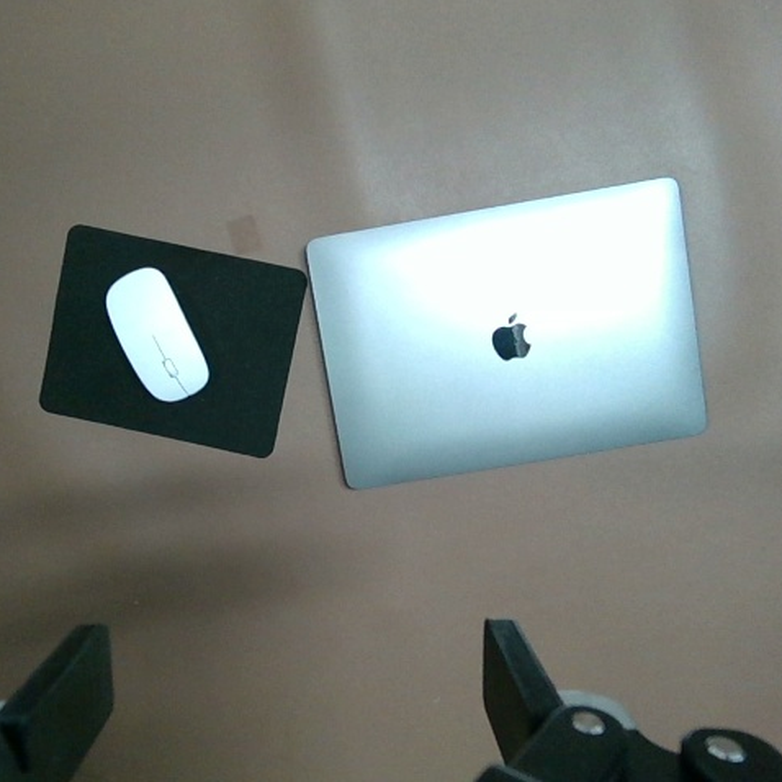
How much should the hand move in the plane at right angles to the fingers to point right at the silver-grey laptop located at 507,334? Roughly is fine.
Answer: right by 15 centimetres, up by 8 centimetres
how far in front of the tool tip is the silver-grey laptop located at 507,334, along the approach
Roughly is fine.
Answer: 37 centimetres
